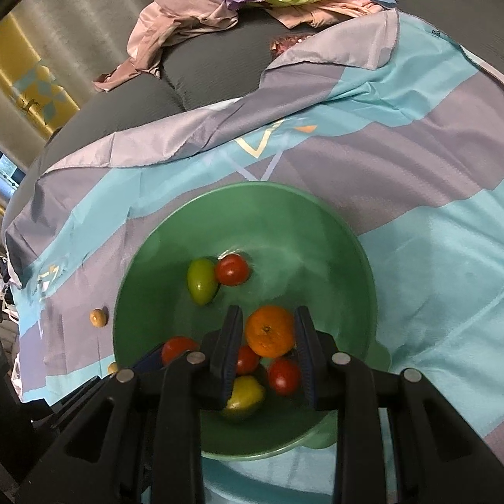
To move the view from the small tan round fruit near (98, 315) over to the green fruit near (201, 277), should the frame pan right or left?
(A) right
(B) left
(A) right

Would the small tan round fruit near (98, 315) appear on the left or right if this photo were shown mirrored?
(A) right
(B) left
(A) right

